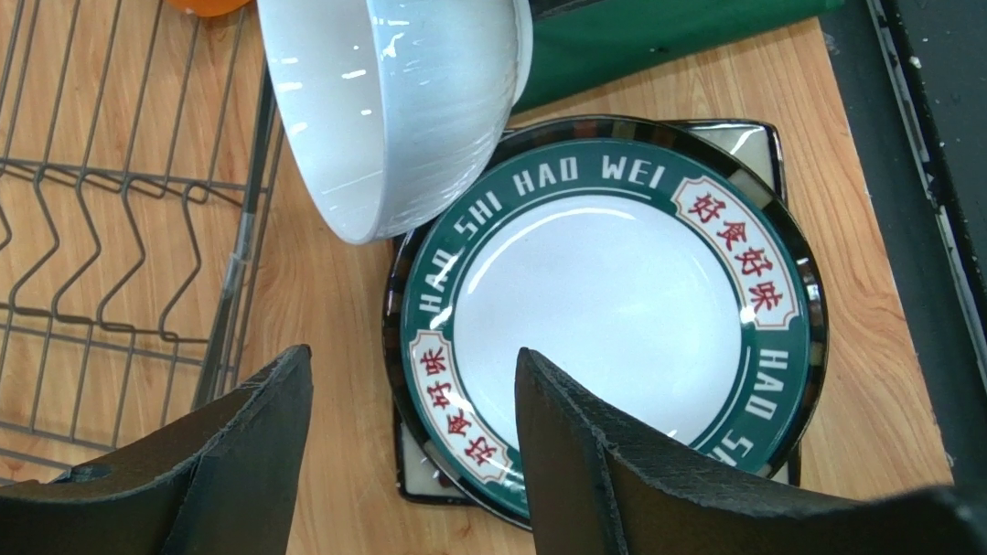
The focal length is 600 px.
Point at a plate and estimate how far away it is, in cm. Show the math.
Pixel: (683, 270)
Opposite edges: (386, 351), (816, 268)
Size in the image = sqrt((816 - 386)^2 + (351 - 268)^2) = 438 px
Actual size: about 21.9 cm
Distance = focal length * actual size / size in the image = 600 * 21.9 / 438 = 30.0 cm
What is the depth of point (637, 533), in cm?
6.8
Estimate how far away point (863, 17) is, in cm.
33.7
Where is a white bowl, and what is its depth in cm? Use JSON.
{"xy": [394, 32], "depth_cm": 13.3}
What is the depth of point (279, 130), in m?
0.385
